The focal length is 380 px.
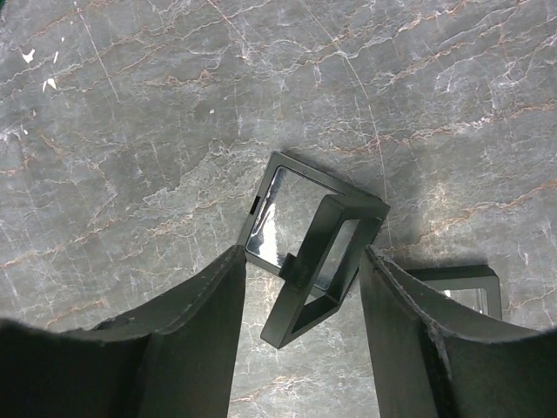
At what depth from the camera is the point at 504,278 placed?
0.655 feet

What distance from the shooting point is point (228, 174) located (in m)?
0.240

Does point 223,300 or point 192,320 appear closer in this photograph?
point 192,320

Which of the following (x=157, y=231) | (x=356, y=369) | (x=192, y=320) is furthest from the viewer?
(x=157, y=231)

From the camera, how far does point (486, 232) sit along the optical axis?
199 millimetres

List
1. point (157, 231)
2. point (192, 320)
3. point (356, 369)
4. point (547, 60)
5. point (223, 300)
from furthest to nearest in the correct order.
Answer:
1. point (157, 231)
2. point (356, 369)
3. point (547, 60)
4. point (223, 300)
5. point (192, 320)

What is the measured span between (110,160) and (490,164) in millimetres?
239

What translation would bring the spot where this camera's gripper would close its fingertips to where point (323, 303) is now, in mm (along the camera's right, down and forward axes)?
(16, 36, 61)

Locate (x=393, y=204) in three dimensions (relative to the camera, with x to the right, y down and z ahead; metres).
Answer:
(0.066, -0.003, 0.212)

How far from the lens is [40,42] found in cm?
26.8

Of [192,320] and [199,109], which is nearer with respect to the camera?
[192,320]

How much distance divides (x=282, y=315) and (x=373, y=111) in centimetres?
12.4

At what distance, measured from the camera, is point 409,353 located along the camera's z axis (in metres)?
0.076

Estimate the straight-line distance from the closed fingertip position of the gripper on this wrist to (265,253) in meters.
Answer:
0.093

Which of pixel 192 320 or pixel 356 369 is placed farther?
pixel 356 369

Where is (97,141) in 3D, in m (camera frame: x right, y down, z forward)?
(-0.123, -0.046, 0.266)

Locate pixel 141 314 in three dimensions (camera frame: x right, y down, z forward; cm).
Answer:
(-3.0, 2.3, 8.4)

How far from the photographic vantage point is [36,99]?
0.904 ft

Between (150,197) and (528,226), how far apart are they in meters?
0.231

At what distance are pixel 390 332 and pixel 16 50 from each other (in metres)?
0.313

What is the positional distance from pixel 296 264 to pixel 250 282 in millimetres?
102

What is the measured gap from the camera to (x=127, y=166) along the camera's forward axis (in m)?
0.261

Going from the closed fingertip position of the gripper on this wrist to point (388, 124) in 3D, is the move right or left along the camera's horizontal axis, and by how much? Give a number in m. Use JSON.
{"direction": "right", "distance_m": 0.052}

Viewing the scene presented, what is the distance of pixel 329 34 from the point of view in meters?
0.210

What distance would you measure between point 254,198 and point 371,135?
81mm

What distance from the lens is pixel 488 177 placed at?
0.640ft

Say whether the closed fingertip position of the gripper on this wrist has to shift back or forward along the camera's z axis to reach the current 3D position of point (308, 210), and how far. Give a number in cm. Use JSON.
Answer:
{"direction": "forward", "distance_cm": 7.8}
